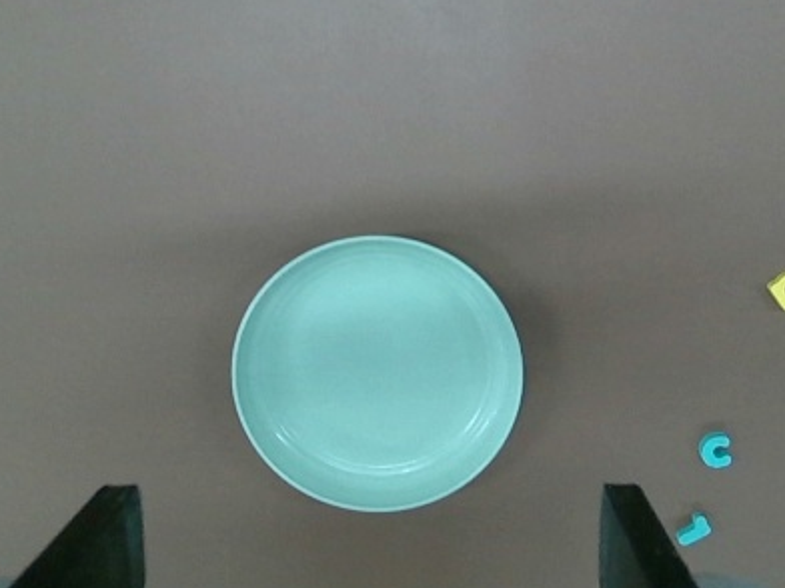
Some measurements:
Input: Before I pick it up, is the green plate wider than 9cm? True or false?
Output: true
